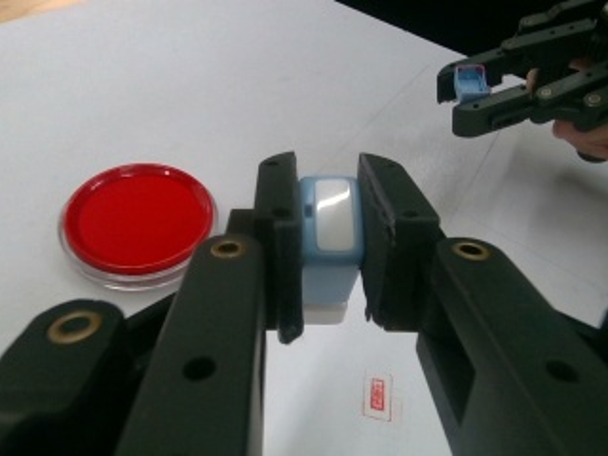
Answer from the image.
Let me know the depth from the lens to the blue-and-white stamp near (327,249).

3.9 in

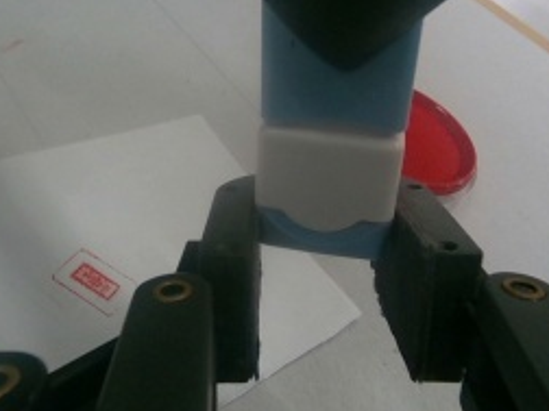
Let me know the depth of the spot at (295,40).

2.7 in

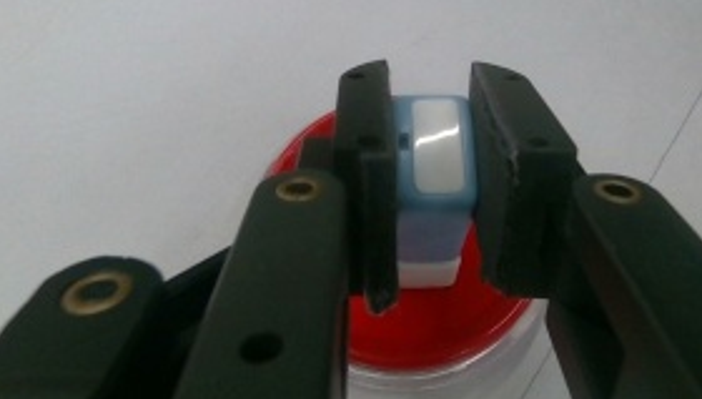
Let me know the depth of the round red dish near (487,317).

5.0 in

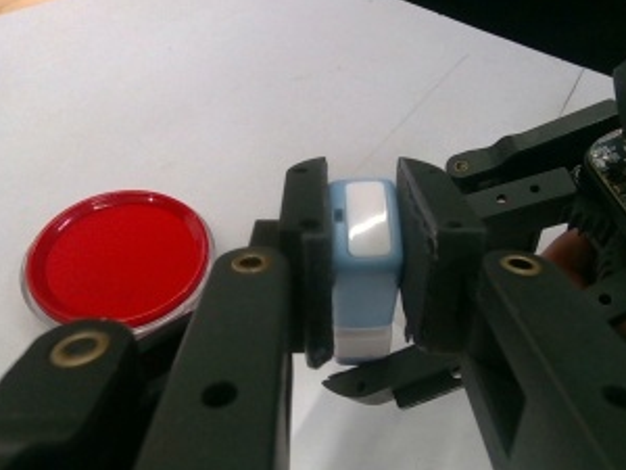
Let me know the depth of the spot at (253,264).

3.1 in

